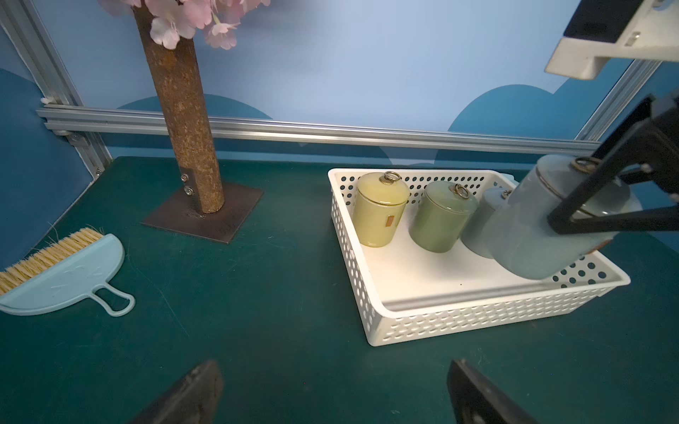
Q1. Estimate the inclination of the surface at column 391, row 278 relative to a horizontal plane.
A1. 1°

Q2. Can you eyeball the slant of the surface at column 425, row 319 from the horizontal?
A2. 86°

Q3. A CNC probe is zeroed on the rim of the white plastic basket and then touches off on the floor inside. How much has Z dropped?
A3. 80 millimetres

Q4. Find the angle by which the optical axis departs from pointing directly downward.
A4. 52°

